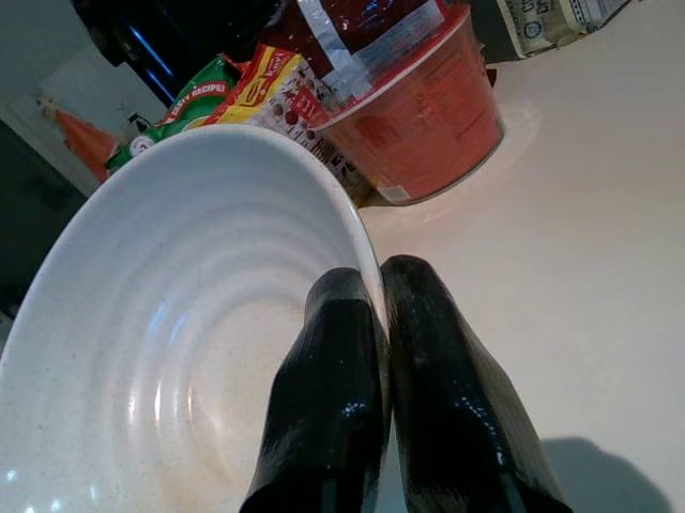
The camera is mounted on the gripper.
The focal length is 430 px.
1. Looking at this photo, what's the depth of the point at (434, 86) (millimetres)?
268 mm
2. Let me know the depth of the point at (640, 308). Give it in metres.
0.152 m
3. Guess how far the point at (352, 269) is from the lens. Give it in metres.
0.094 m
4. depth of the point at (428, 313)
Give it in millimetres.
72 mm
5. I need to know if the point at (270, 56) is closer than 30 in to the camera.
yes
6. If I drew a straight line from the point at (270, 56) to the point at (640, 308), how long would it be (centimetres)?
32.9 cm
